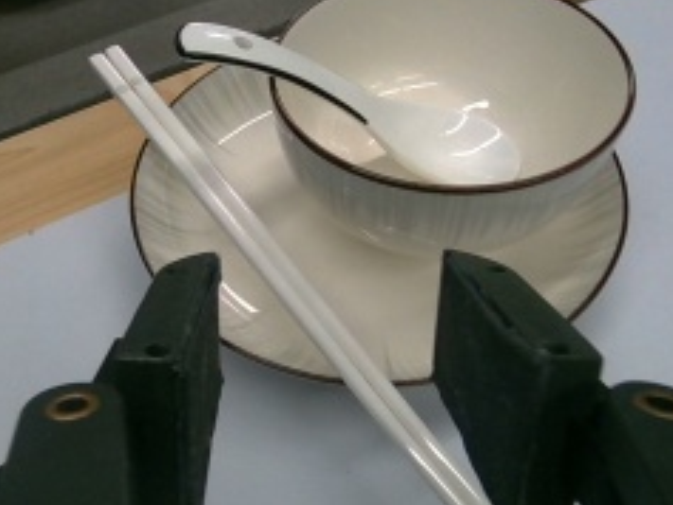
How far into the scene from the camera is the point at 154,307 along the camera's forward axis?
8.6 centimetres

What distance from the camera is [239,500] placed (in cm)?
18.9

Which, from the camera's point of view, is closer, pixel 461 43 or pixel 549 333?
pixel 549 333

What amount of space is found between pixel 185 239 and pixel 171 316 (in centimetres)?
15.7

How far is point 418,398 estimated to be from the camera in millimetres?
211

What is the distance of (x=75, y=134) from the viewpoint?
1.066 feet

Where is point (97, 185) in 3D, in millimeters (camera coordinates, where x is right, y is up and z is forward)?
(-121, 34, 301)

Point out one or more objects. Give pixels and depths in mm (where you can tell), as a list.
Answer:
- white spoon [347, 89]: 215 mm
- white bowl [461, 95]: 249 mm
- chopsticks [291, 282]: 198 mm
- white saucer [546, 276]

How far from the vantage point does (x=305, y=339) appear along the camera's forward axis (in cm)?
21.2

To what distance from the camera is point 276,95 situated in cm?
19.6

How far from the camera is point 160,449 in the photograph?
0.248 feet

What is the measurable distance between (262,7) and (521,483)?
1.521m

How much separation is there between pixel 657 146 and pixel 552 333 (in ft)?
0.779

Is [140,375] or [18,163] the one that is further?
[18,163]

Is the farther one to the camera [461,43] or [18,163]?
[18,163]

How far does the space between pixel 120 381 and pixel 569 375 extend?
54mm

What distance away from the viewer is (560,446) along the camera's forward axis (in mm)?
79

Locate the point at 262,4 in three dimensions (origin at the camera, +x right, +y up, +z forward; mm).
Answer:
(-180, 592, 1471)
